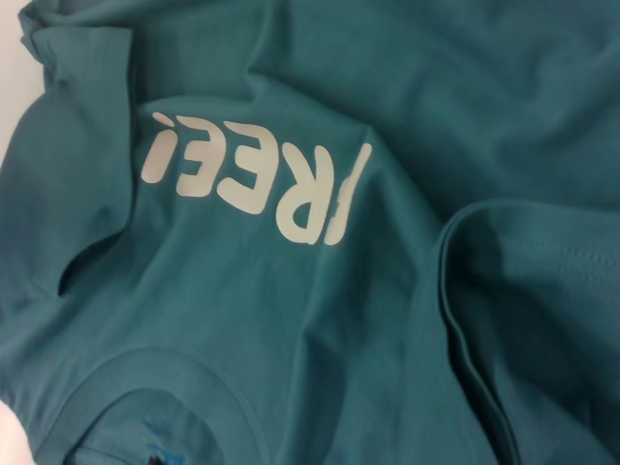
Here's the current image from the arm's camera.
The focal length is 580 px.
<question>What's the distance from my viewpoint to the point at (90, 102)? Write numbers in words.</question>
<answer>thirty-eight centimetres</answer>
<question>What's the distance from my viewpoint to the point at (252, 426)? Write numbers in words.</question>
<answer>twenty-nine centimetres</answer>
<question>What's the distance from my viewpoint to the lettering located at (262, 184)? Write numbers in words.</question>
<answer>thirty-one centimetres</answer>
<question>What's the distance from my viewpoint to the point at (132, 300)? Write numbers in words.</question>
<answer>thirty-five centimetres</answer>
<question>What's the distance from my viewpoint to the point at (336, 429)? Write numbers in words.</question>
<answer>twenty-six centimetres</answer>
